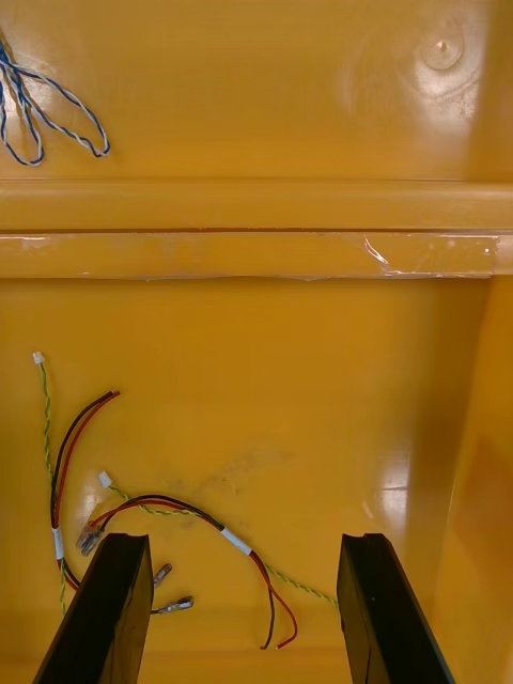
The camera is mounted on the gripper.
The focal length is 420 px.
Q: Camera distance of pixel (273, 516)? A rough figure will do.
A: I'd say 0.26 m.
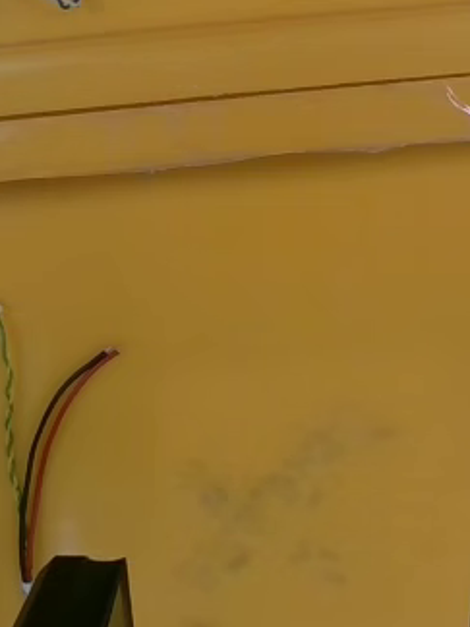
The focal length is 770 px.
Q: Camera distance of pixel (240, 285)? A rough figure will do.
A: I'd say 0.27 m.
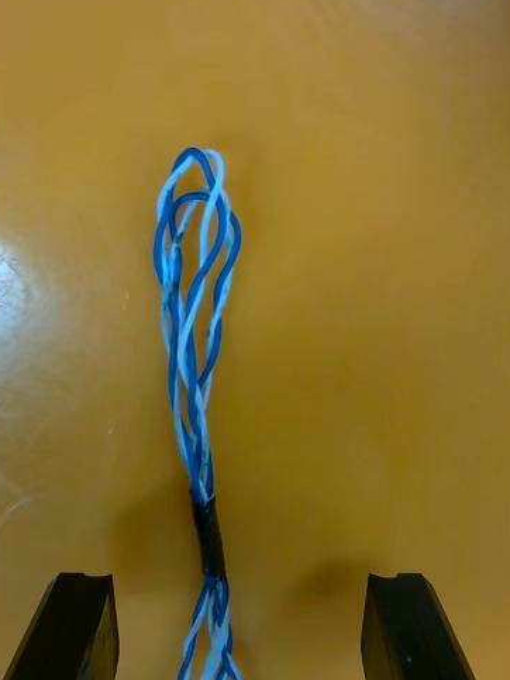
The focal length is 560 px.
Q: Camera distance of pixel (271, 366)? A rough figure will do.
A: I'd say 0.10 m.
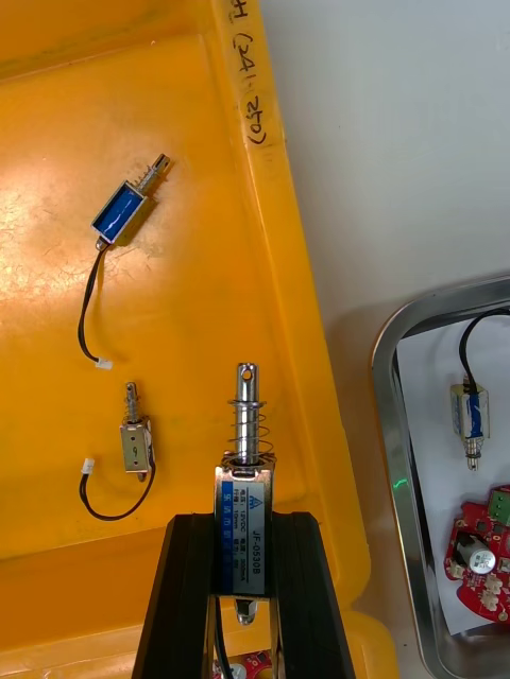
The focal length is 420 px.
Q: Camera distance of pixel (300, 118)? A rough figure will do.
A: I'd say 0.22 m.
